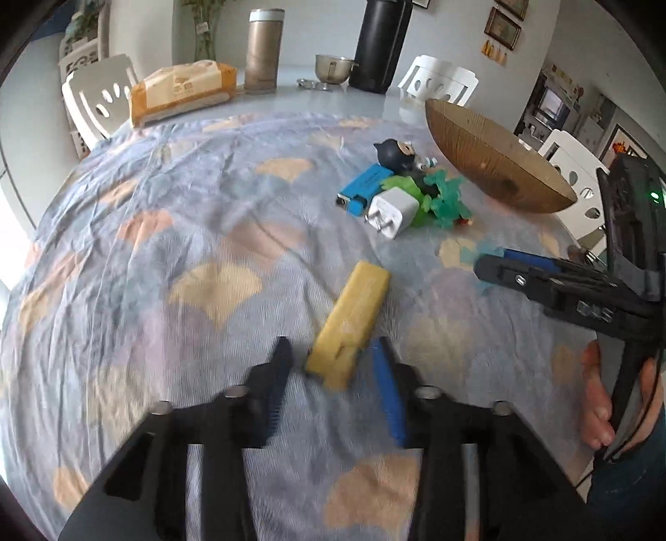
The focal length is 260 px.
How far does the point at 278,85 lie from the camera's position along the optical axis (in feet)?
1.507

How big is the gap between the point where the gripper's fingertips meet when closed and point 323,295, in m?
0.032

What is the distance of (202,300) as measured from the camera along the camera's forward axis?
0.441 feet

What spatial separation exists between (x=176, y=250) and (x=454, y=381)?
0.195 metres

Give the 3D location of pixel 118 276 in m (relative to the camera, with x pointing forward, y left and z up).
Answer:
(0.129, 0.143, 0.002)

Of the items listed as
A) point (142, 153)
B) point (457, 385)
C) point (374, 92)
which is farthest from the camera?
point (374, 92)

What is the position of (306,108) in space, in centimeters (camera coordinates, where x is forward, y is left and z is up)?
(35.8, 4.0, 28.2)

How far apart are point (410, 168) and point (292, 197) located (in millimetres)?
127

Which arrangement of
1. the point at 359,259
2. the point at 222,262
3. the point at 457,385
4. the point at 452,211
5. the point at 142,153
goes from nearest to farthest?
the point at 457,385, the point at 222,262, the point at 359,259, the point at 452,211, the point at 142,153

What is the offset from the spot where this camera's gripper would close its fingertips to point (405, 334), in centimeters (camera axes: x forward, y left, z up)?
(1.4, -4.5, 0.2)

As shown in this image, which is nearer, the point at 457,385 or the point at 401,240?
the point at 457,385

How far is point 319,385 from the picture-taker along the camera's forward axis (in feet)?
0.391

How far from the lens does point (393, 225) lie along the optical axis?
0.183m

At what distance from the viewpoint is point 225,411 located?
6.7 cm

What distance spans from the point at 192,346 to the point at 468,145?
0.302m

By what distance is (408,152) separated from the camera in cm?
23.1

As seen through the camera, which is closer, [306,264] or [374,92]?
[306,264]

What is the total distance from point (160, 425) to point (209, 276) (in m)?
0.102

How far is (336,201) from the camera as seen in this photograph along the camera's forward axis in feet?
0.666

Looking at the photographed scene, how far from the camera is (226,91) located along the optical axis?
333 millimetres

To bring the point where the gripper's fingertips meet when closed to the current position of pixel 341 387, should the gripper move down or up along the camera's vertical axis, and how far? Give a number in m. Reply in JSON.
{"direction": "down", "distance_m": 0.018}

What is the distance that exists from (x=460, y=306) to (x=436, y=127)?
0.227m

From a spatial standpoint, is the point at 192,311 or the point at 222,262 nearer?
the point at 192,311

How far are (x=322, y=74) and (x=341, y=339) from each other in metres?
0.675

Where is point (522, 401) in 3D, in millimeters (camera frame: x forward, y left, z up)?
(123, -131, -84)

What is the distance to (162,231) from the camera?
0.158 metres

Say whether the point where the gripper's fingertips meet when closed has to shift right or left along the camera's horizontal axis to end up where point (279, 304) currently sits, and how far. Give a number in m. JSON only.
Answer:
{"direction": "left", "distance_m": 0.029}
